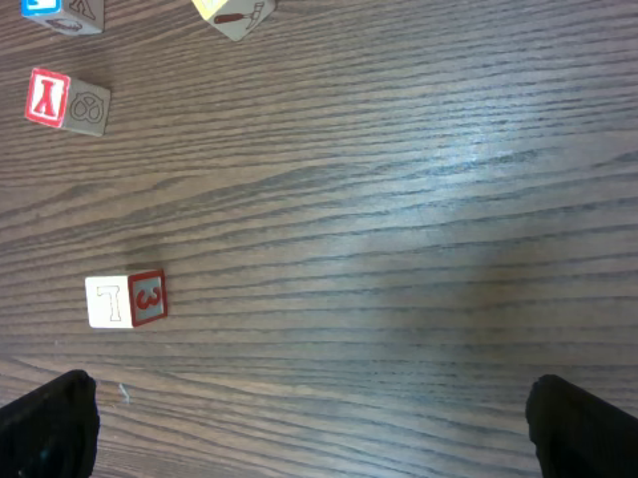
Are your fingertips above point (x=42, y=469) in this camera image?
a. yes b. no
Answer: a
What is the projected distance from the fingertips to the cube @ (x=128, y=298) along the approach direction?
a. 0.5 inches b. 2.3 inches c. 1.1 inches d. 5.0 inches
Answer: d
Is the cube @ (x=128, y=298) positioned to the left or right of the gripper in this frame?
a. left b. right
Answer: a
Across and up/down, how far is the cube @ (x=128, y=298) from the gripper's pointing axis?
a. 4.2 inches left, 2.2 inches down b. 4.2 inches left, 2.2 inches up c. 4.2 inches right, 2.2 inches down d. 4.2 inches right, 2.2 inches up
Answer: a
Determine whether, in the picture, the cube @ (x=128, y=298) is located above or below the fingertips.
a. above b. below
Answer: a
